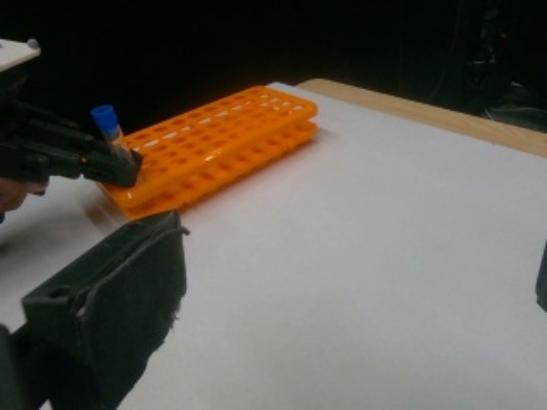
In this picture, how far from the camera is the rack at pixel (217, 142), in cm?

39.0 cm.

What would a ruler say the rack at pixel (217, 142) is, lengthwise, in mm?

Probably 240 mm.

